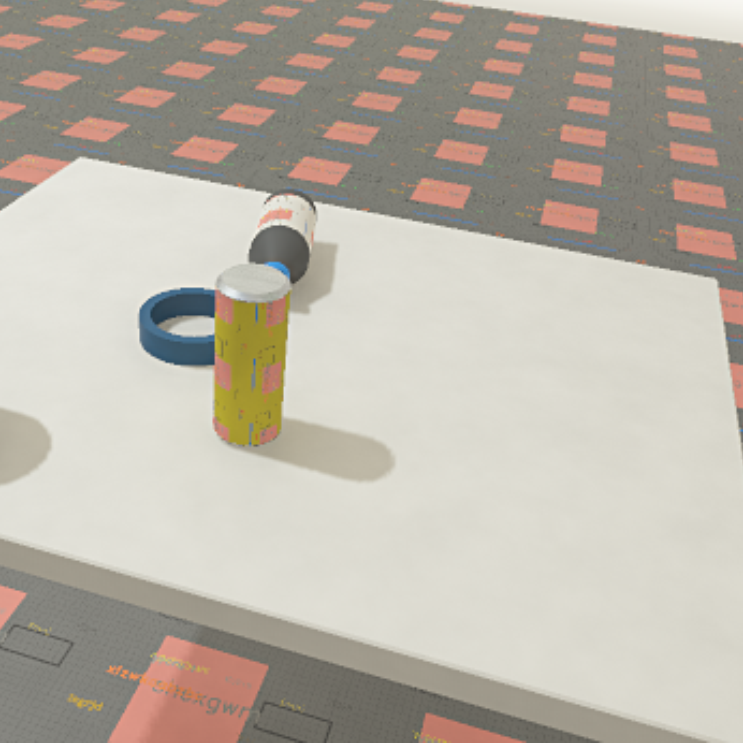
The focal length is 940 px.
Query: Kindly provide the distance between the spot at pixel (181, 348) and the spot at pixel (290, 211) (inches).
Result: 9
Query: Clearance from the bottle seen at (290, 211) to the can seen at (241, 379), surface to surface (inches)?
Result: 6
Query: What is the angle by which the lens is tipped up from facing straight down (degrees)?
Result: 57
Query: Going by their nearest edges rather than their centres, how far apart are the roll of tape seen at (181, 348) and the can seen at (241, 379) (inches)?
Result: 3
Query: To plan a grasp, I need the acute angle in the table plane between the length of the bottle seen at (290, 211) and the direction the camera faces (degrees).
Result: 2
